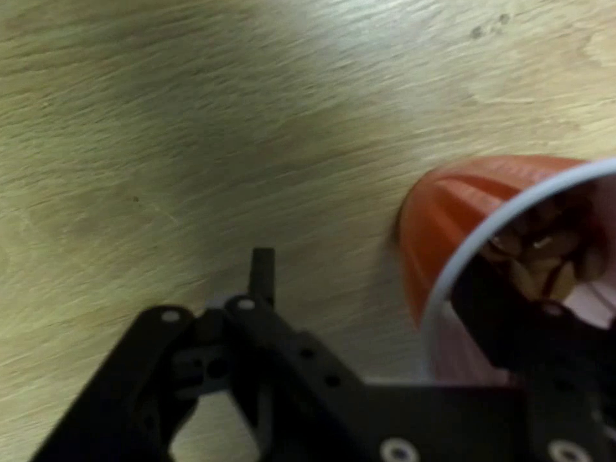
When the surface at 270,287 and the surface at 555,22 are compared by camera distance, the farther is the surface at 555,22.
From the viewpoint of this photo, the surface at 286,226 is 236 mm away.
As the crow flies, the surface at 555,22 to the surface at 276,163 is 134 mm.
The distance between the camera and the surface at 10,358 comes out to 253 mm.
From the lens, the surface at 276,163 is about 227 mm away.
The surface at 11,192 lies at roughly 227 mm from the camera.
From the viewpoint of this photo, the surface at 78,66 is 211 mm away.
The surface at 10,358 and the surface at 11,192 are 96 mm apart.
